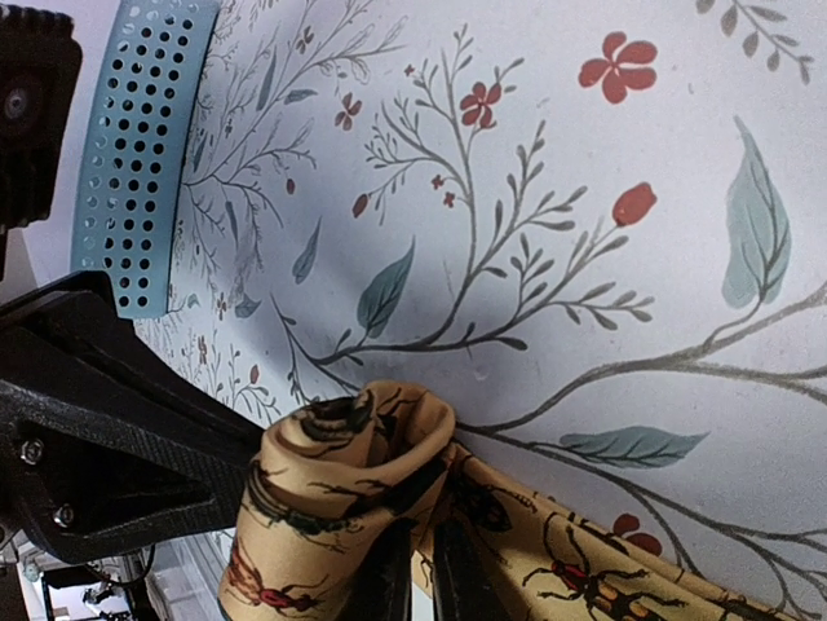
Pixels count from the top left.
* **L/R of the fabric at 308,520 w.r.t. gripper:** Left
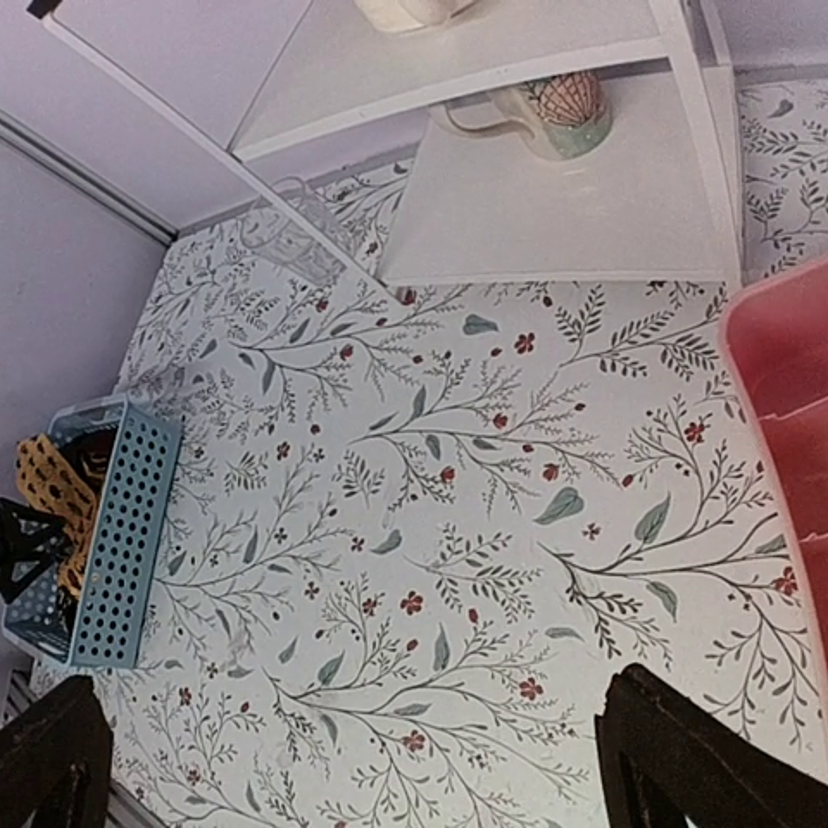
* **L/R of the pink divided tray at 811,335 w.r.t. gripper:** Right
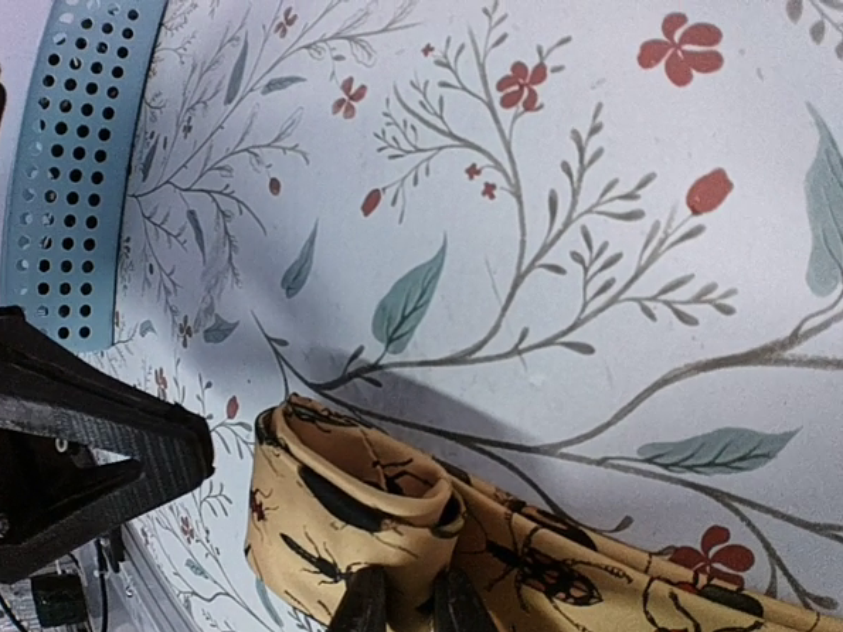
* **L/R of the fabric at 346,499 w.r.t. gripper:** Left
